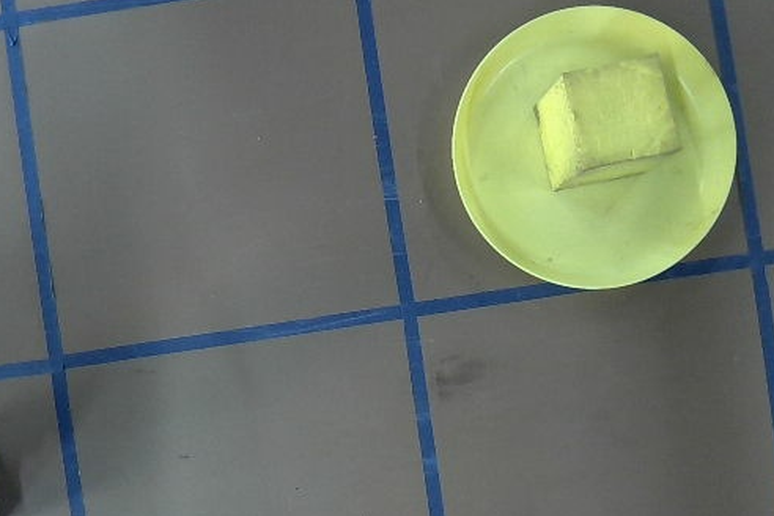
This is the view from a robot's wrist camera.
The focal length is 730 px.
[request] Which object is smaller, the plate at 611,233 or the block at 608,126, in terms of real physical size?
[reply] The block.
[request] To bring the plate at 611,233 over to the block at 608,126, does the robot need to move it down or up in the image?
[reply] Up.
